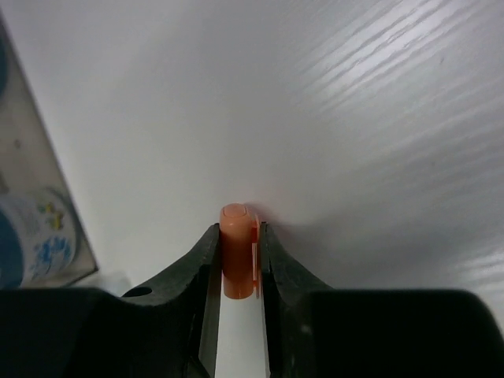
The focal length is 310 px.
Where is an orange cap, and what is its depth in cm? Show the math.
Pixel: (234, 236)
Edges: (240, 204), (240, 298)
Size in pixels = 298 − 204 = 94 px
True size ≈ 4.3 cm
Distance = focal length × true size / size in pixels = 310 × 4.3 / 94 = 14.2 cm
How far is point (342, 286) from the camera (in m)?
0.148
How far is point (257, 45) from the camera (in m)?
0.141
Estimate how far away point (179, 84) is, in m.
0.163
